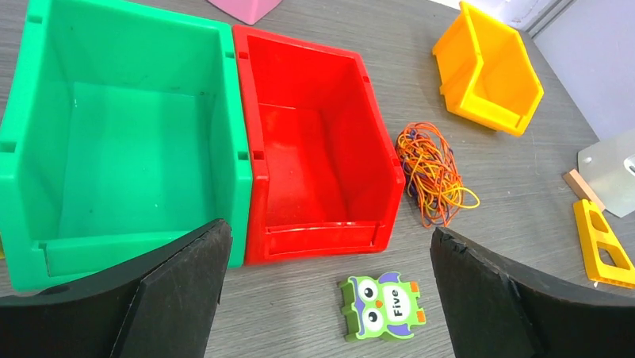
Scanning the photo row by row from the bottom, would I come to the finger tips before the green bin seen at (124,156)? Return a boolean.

True.

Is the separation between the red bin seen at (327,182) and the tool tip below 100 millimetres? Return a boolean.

False

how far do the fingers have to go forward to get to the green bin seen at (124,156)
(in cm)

I'd say 10.5 centimetres.

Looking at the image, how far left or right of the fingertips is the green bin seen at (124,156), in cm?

15.7 centimetres left, more or less.

